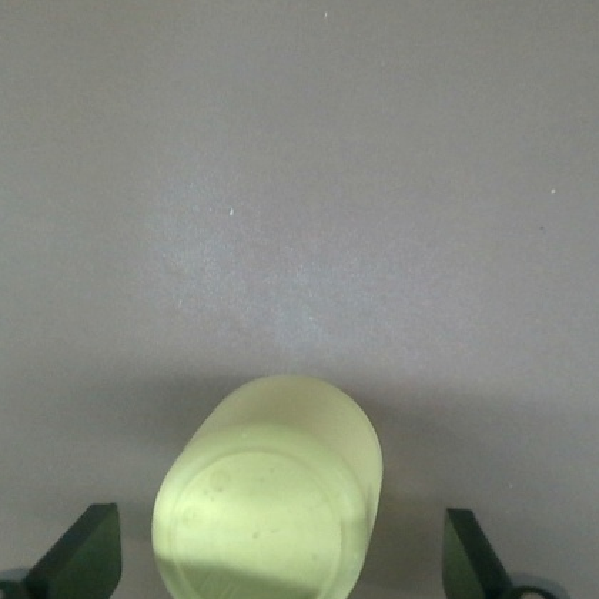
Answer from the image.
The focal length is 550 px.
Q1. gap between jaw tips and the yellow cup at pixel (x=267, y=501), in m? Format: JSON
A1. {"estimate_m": 0.030}

